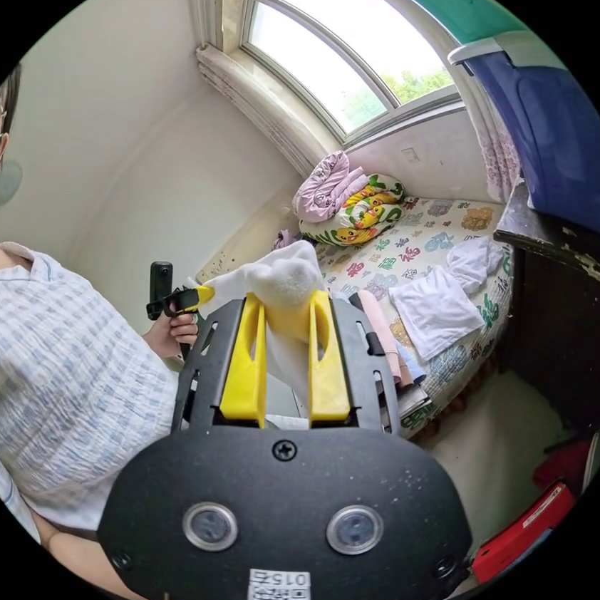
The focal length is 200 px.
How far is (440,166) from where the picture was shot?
1.143 m

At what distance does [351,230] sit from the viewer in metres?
1.740

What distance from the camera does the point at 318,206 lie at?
1718 mm

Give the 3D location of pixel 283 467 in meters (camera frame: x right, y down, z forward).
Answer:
(-0.004, 0.044, 0.042)

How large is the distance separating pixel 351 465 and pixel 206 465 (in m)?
0.039

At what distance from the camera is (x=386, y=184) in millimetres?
1707

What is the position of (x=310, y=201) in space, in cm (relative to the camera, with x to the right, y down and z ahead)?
(10.0, -89.3, 169.8)

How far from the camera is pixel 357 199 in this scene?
1.696 m

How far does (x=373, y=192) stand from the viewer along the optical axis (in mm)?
1712

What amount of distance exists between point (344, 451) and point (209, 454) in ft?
0.122

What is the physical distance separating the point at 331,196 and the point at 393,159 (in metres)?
0.722

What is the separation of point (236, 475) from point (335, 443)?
0.092 ft

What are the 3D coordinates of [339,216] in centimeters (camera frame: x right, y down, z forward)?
(36.4, -75.1, 172.0)

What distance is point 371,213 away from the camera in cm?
168.5

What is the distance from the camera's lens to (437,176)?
125.1 centimetres

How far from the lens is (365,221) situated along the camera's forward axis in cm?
169.3
